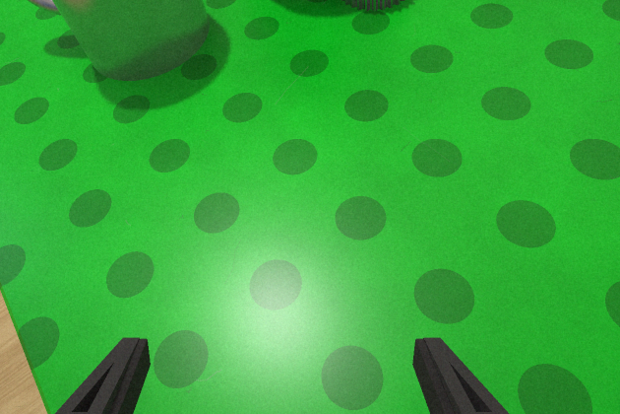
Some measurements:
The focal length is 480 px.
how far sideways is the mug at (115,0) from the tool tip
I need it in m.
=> left 0.074
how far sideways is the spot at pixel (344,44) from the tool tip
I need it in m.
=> right 0.032
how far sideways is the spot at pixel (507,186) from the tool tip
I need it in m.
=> right 0.085
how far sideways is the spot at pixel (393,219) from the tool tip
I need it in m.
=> right 0.042
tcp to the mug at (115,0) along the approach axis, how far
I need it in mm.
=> 130
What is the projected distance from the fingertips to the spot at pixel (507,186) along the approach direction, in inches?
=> 2.7
